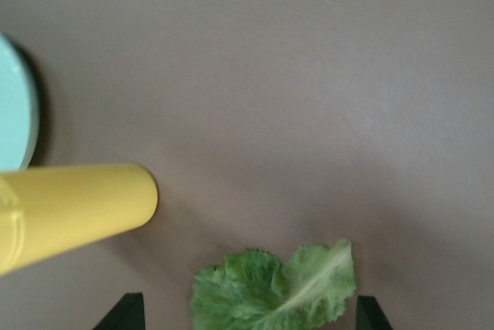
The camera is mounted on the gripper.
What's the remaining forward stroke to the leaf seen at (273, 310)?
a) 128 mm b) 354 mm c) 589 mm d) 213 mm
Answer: a
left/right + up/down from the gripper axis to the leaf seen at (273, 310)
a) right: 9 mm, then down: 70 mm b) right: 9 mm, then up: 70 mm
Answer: a
